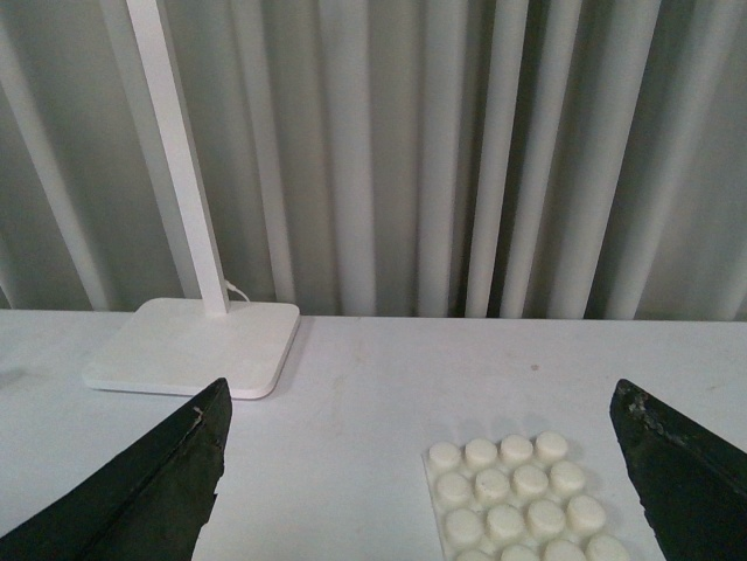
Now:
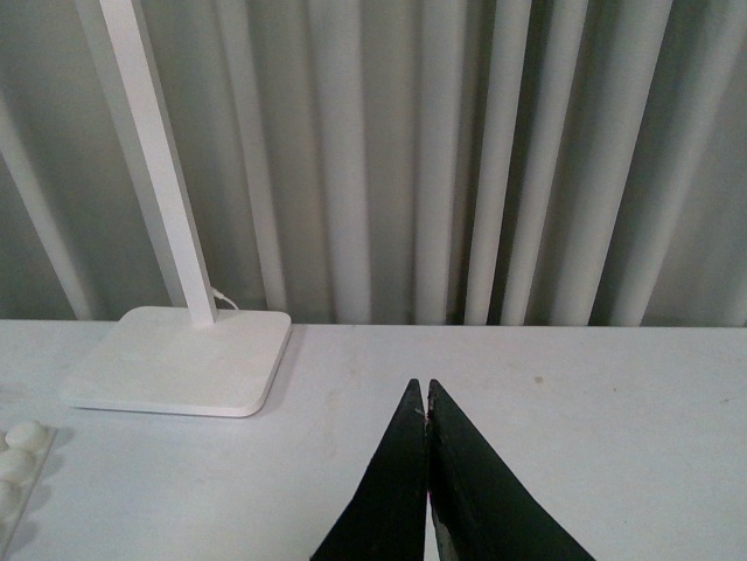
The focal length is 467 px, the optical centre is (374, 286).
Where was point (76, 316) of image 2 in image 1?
[93, 306]
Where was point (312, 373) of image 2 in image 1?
[319, 360]
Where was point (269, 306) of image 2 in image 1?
[278, 299]
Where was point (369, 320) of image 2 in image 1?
[374, 312]
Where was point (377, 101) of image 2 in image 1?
[383, 103]
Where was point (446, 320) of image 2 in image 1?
[447, 313]
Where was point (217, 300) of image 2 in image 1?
[230, 292]
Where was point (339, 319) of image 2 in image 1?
[345, 311]
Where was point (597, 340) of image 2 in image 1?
[591, 332]
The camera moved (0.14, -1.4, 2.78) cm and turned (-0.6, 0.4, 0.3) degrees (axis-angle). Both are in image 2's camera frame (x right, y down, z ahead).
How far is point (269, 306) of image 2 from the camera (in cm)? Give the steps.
Same point in image 1: (278, 299)
Lens distortion: small
Corrected for the turn = (278, 299) rotated by (0.6, -0.4, -0.3) degrees = (275, 295)
Parallax in y = 295 - 306 = -11 px
Pixels from centre = 295 - 286 = 9 px
Depth = (focal length · move down - pixels from centre · move ahead) / parallax = (467 · (-1.4) - 9 · 2.78) / (-11) = (-653.8 - 25.02) / (-11) = -678.82 / (-11) = 61.7 cm
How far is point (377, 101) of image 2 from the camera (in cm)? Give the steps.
Same point in image 1: (383, 103)
Lens distortion: small
Corrected for the turn = (383, 103) rotated by (0.6, -0.4, -0.3) degrees = (379, 97)
Parallax in y = 97 - 101 = -4 px, too small to triangulate
Depth by eye ≈ 48.5 cm
